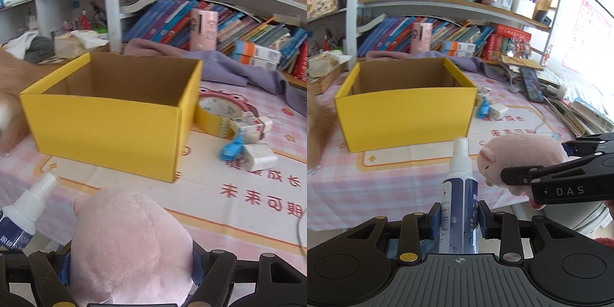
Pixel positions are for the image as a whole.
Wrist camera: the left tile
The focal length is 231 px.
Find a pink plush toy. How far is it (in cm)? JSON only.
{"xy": [130, 246], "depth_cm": 9.6}
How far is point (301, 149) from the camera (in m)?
0.370
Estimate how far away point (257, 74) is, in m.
0.527
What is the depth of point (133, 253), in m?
0.094
